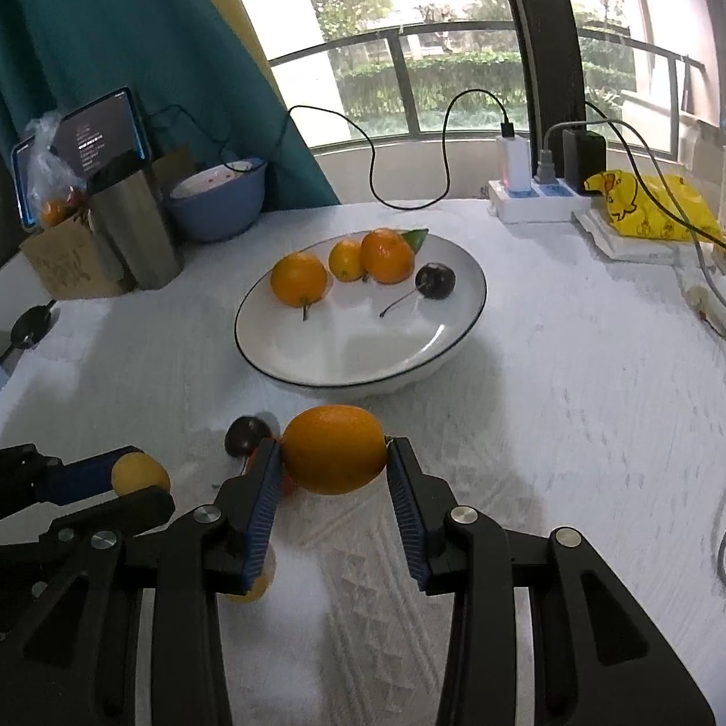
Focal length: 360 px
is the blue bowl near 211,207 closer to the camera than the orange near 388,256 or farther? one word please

farther

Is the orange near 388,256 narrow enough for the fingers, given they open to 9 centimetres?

yep

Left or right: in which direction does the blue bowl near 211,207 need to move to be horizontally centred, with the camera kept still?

right

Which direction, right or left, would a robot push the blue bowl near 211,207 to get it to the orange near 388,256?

right

